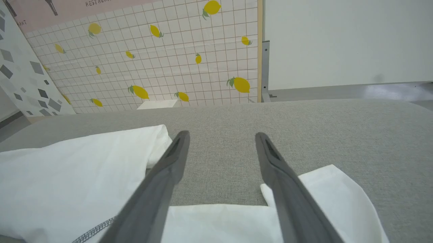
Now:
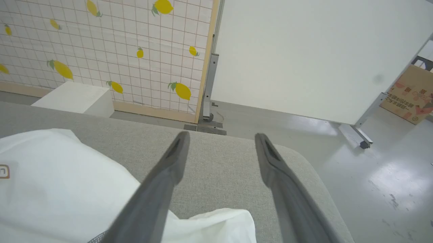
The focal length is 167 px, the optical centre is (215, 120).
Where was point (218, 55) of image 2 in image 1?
[268, 41]
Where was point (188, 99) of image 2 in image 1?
[247, 91]
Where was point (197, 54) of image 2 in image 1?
[250, 42]
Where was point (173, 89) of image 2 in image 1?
[232, 85]
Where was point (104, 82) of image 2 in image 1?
[172, 95]
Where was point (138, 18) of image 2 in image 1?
[192, 27]
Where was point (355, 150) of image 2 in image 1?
out of view
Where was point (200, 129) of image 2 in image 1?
hidden
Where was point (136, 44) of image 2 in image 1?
[194, 51]
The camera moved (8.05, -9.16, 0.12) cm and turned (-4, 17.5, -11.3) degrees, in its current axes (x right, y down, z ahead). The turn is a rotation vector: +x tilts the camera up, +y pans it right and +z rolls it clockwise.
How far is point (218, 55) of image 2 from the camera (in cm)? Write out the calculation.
In image 1: (268, 41)
Lens distortion: small
Without the rotation = (268, 41) rotated by (4, -17.5, 11.3) degrees = (231, 38)
Parallax in y = 38 - 55 = -17 px
Pixels from centre = 38 - 120 = -82 px
Depth = (focal length · move down - pixels from centre · move ahead) / parallax = (167 · (-9.16) - (-82) · 0.12) / (-17) = (-1529.72 - (-9.84)) / (-17) = -1519.88 / (-17) = 89.4 cm
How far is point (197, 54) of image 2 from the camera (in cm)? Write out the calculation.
In image 1: (250, 42)
Lens distortion: small
Without the rotation = (250, 42) rotated by (4, -17.5, 11.3) degrees = (215, 33)
Parallax in y = 33 - 54 = -21 px
Pixels from centre = 33 - 120 = -87 px
Depth = (focal length · move down - pixels from centre · move ahead) / parallax = (167 · (-9.16) - (-87) · 0.12) / (-21) = (-1529.72 - (-10.44)) / (-21) = -1519.28 / (-21) = 72.3 cm
